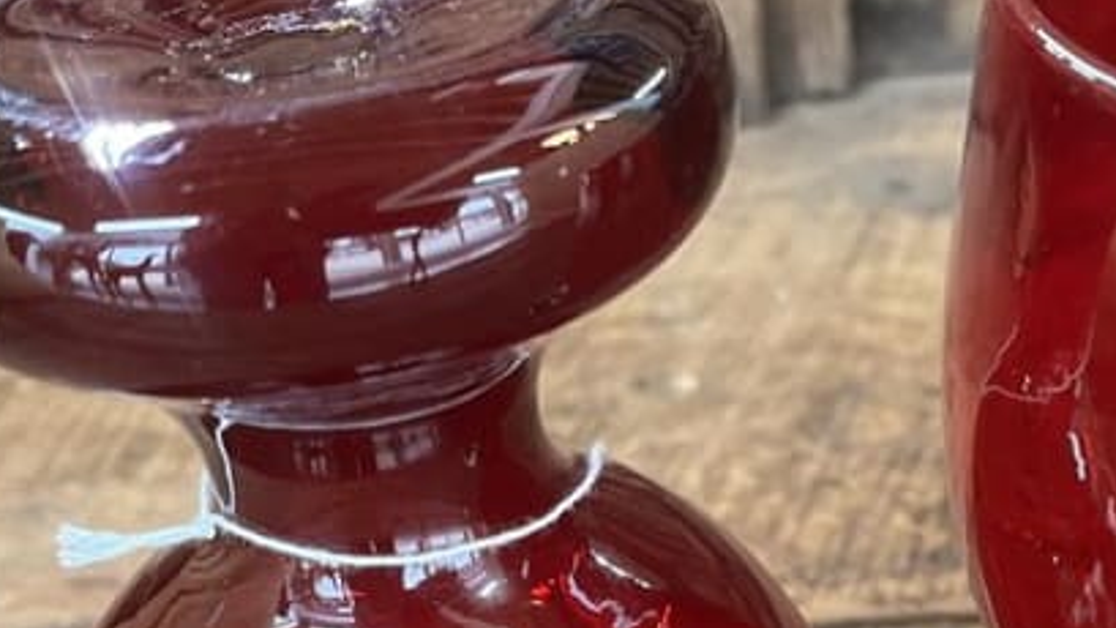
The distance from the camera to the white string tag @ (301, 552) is 495 mm.
